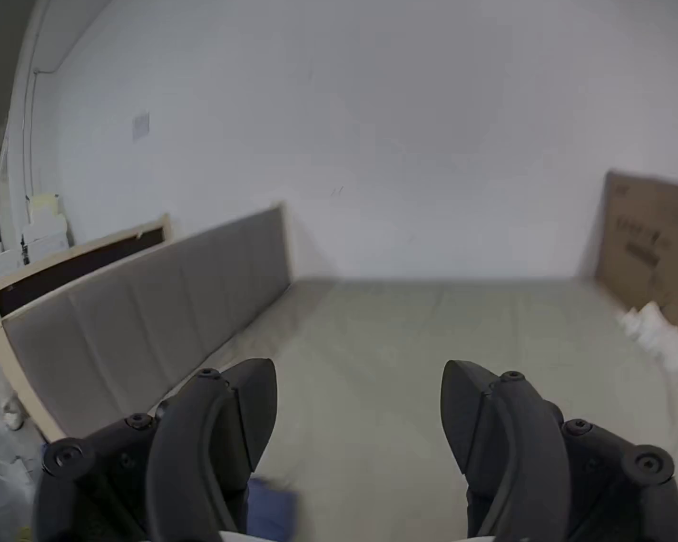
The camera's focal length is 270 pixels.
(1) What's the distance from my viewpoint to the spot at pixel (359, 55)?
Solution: 35.2 inches
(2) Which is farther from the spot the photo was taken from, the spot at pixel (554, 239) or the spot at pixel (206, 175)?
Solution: The spot at pixel (206, 175)
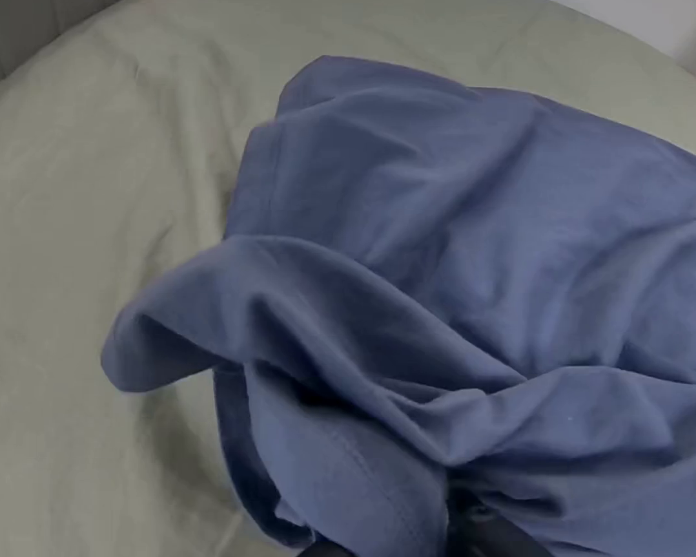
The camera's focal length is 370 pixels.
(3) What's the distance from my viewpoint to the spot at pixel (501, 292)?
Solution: 5.3 inches
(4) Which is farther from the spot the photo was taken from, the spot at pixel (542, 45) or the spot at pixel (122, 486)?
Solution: The spot at pixel (542, 45)
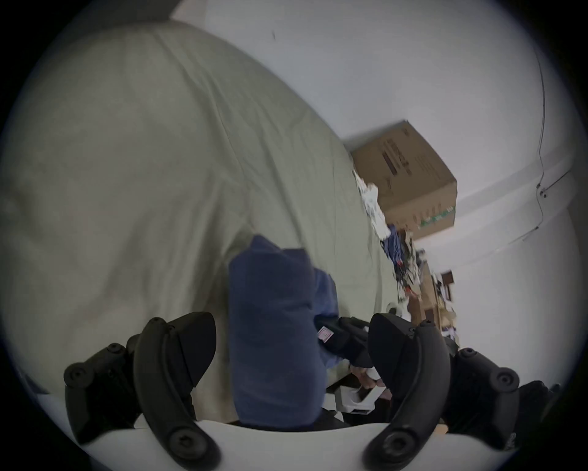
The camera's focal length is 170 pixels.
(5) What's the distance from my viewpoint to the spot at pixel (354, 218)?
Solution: 21.5 inches
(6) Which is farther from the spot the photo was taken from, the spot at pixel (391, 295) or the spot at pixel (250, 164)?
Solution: The spot at pixel (391, 295)
